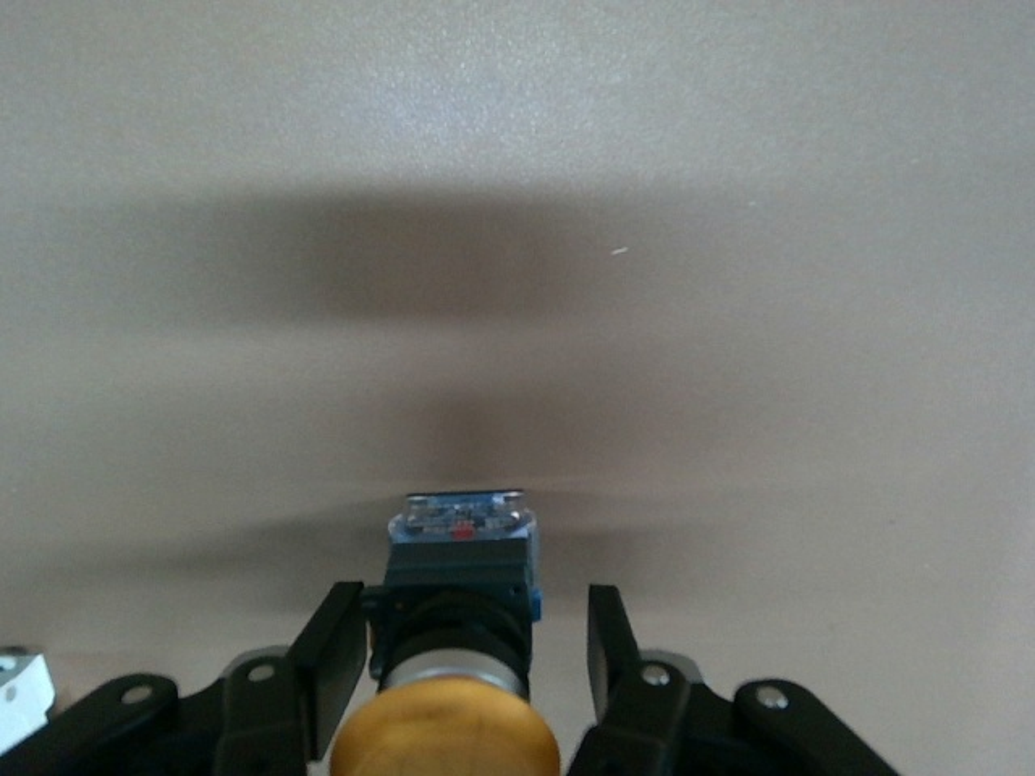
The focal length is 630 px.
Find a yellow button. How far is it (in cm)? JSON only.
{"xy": [448, 736], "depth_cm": 9.7}
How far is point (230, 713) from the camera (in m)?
0.103
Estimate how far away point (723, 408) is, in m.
0.167
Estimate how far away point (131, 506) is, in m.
0.169
